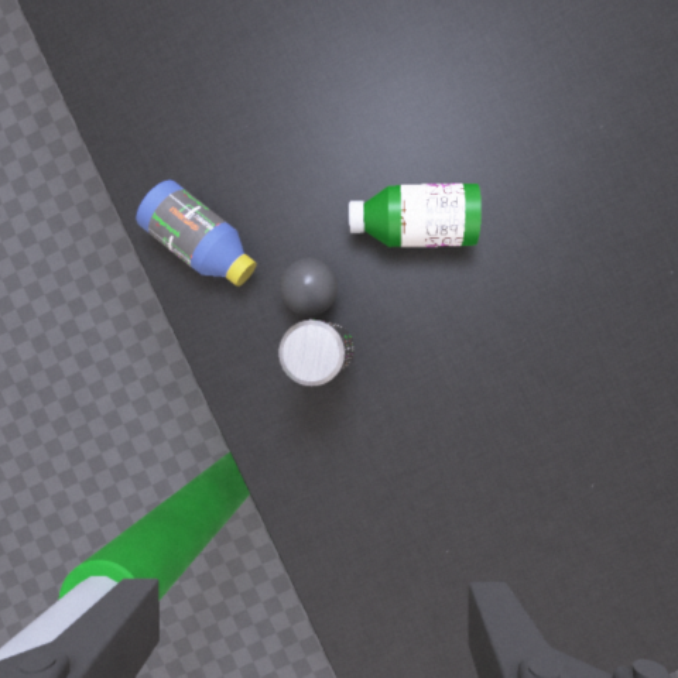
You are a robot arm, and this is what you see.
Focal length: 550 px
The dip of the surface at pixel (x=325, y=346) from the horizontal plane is 0 deg.
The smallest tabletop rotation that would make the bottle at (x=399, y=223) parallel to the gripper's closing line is 1 deg.
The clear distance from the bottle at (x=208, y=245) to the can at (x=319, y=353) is 3 inches.
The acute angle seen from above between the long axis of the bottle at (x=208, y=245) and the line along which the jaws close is 38 deg.
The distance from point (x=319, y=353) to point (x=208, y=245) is 7 inches.
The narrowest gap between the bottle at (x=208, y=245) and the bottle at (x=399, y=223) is 4 inches.
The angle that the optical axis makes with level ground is 85 deg.
